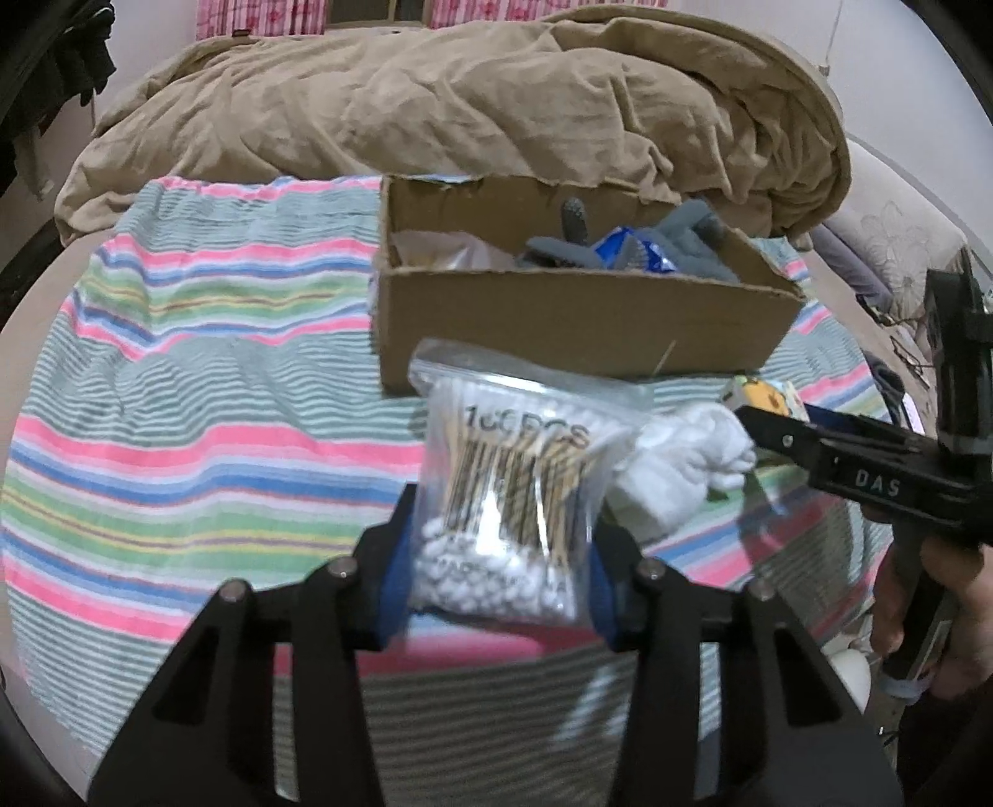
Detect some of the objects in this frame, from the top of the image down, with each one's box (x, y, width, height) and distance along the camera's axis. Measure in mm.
1. brown cardboard box: [374, 176, 431, 216]; 158 mm
2. blue plastic package: [592, 227, 86, 47]; 200 mm
3. clear plastic bag: [390, 230, 125, 40]; 164 mm
4. clear plastic bag: [410, 340, 242, 284]; 108 mm
5. white cloth bundle: [607, 402, 150, 139]; 131 mm

